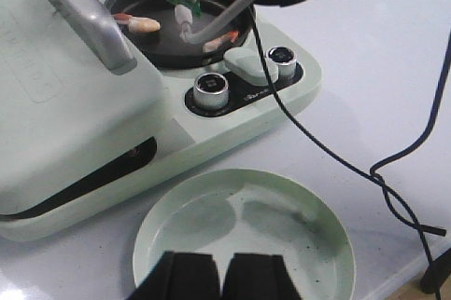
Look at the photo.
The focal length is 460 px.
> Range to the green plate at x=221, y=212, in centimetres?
42.5 centimetres
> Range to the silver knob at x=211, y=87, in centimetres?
42.9 centimetres
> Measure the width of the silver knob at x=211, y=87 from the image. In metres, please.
0.032 metres
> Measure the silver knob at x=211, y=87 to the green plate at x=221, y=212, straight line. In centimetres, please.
11.8 centimetres
